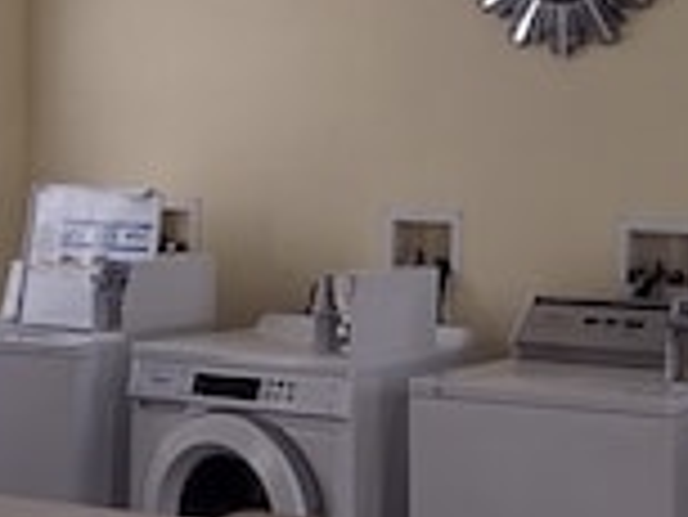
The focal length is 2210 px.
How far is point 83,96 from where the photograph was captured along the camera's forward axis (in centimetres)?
671

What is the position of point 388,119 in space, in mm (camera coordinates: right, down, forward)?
(124, -385, 6103)

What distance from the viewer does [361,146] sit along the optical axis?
616 centimetres

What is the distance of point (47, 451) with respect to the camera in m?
5.77

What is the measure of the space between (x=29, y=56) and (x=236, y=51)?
2.56 feet

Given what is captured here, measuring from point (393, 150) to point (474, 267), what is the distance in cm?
41

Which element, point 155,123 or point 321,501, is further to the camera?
point 155,123

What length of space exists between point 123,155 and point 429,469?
1.89 meters

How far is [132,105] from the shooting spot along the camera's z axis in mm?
6606

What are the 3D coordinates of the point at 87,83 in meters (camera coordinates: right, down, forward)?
(-0.78, -0.53, 6.69)

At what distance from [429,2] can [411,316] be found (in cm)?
93

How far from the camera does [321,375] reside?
17.6 ft

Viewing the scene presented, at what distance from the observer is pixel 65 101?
22.1 feet

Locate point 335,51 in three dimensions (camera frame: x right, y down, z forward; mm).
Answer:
(-26, -580, 6193)

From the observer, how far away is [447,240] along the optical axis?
19.8 feet

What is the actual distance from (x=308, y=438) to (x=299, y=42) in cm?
137

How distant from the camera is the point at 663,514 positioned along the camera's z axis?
190 inches

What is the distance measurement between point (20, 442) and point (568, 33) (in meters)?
1.79

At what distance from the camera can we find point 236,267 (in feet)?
21.1
